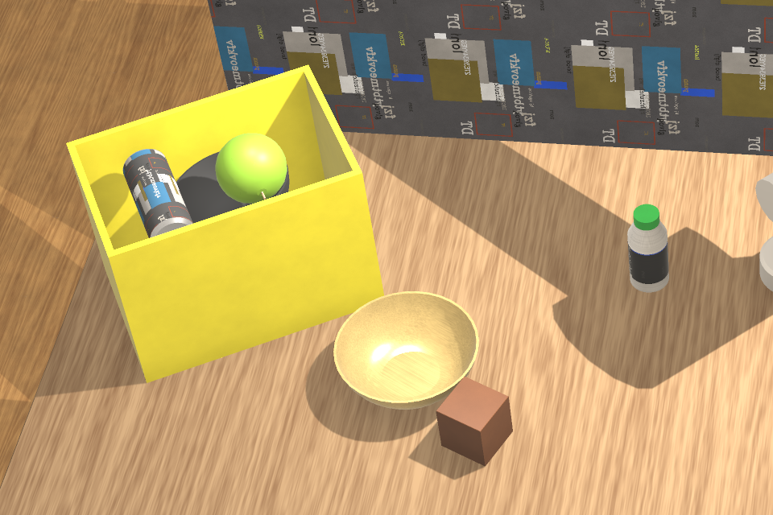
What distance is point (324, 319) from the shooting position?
8.960 ft

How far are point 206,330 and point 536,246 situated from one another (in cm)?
41.7

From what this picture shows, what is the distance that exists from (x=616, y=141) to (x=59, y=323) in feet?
3.755

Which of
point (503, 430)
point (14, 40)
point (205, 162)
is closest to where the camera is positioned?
point (503, 430)

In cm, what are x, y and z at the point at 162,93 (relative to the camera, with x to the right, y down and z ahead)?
(-42.6, -31.2, 435.9)

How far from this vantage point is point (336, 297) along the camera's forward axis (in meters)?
2.711

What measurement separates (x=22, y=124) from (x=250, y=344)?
5.744 feet

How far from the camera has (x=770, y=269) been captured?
2662 millimetres

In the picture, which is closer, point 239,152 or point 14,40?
point 239,152

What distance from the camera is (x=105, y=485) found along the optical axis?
8.548 feet

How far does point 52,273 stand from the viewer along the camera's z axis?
407.2cm

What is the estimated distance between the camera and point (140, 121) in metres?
2.686

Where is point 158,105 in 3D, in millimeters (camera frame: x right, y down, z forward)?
(-432, -289, 4339)

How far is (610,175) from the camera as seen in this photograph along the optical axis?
284.3cm

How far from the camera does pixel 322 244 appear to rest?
104.00 inches

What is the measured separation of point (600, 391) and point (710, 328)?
15.6cm

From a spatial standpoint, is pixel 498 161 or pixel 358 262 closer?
pixel 358 262
